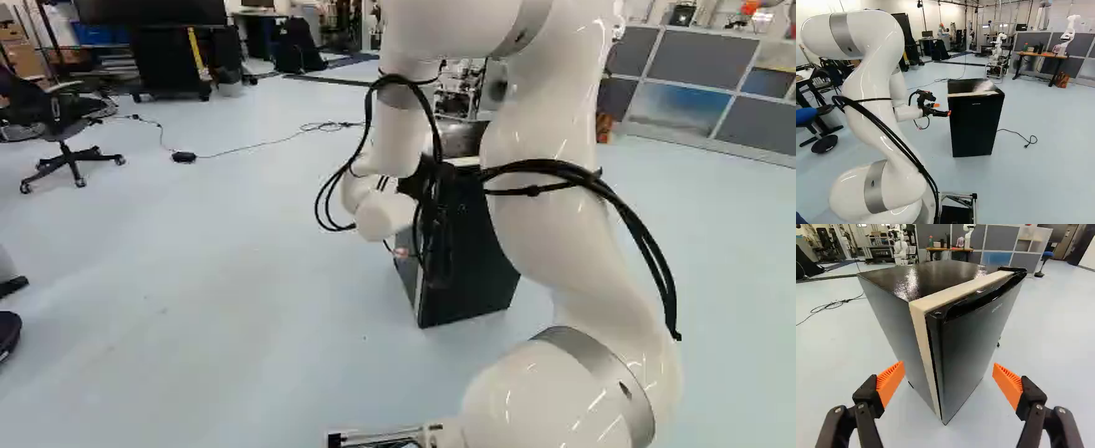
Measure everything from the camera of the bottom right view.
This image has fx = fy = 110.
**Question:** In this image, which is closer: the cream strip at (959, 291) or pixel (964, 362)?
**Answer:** The cream strip at (959, 291).

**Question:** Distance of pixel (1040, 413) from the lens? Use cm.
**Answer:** 9.8 centimeters.

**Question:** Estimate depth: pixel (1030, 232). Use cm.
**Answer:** 281.5 centimeters.

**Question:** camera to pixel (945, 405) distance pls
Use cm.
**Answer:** 45.5 centimeters.

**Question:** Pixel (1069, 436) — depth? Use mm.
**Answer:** 78 millimeters.

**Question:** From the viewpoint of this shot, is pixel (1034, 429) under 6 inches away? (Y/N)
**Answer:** Y.

